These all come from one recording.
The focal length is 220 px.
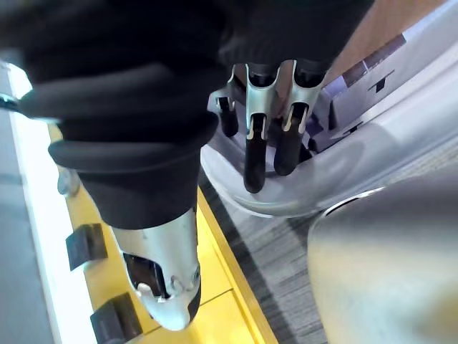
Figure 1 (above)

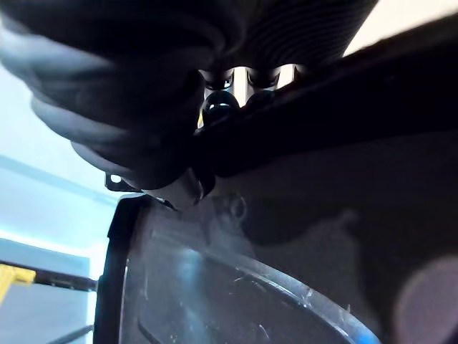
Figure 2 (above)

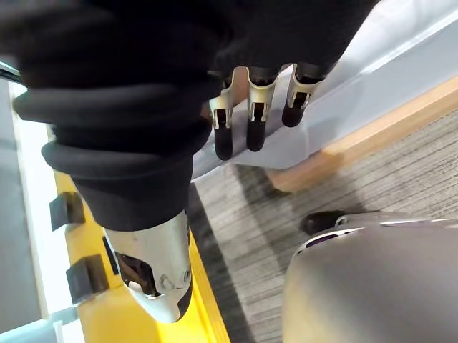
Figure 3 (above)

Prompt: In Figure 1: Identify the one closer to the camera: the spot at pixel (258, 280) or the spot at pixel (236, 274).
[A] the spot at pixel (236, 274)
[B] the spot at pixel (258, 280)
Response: A

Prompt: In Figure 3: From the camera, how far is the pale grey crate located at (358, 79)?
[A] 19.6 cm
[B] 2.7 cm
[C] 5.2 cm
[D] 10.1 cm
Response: A

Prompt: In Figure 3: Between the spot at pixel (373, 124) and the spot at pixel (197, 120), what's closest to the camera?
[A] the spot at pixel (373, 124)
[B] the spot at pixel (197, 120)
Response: B

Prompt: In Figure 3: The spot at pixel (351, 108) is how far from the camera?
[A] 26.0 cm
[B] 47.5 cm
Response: A

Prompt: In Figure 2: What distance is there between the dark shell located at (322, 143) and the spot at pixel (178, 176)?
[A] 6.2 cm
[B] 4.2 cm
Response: A

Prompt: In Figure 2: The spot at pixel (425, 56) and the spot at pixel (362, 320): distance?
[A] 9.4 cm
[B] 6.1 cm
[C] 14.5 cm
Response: A

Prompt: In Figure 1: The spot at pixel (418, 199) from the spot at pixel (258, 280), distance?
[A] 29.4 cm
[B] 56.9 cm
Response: B

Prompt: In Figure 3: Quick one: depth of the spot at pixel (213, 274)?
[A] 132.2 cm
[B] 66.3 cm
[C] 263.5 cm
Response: B

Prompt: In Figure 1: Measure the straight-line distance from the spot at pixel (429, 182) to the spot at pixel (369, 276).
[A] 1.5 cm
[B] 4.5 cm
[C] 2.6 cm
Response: B

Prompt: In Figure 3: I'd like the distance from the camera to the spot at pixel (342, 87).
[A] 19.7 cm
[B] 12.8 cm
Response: A

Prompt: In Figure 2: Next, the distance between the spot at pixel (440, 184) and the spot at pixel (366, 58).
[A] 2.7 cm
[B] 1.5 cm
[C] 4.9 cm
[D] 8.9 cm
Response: C

